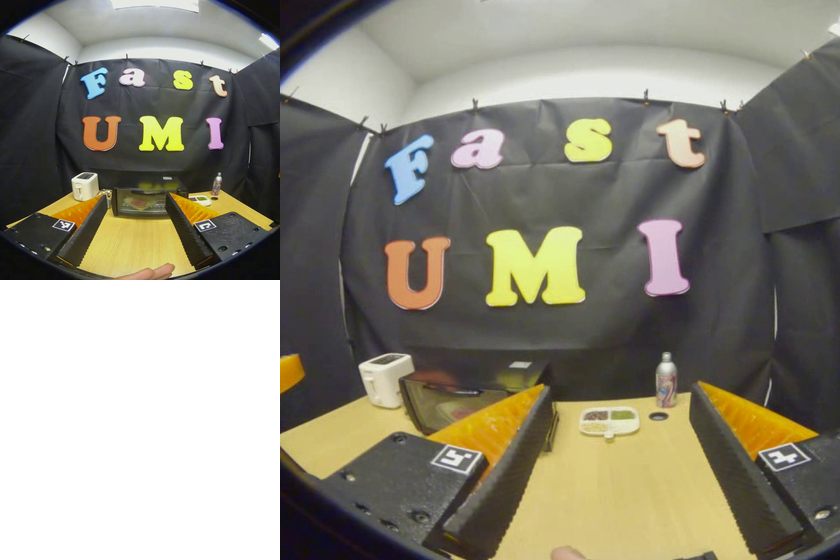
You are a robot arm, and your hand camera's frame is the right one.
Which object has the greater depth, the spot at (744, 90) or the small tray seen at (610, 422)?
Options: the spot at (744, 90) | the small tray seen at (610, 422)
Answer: the spot at (744, 90)
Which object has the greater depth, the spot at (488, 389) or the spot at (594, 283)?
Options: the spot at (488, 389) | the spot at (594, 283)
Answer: the spot at (594, 283)
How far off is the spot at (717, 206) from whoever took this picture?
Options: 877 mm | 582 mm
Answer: 877 mm
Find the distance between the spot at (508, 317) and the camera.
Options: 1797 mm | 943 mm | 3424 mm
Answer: 943 mm
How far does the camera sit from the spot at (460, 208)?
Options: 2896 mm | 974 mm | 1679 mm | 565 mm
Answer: 974 mm
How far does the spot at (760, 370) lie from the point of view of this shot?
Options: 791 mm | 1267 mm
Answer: 791 mm
